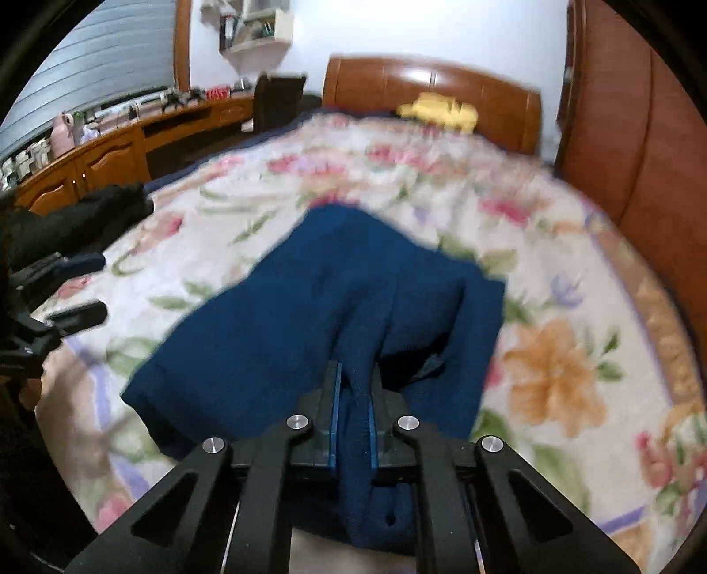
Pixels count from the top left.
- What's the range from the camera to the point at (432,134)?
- Roughly 1139 millimetres.
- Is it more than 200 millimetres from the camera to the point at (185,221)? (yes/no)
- Yes.
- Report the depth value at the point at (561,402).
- Roughly 171 millimetres.
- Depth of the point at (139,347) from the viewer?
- Roughly 198 millimetres.
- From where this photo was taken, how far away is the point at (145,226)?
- Roughly 370 millimetres.
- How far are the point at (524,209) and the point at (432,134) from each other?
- Roughly 889 millimetres.
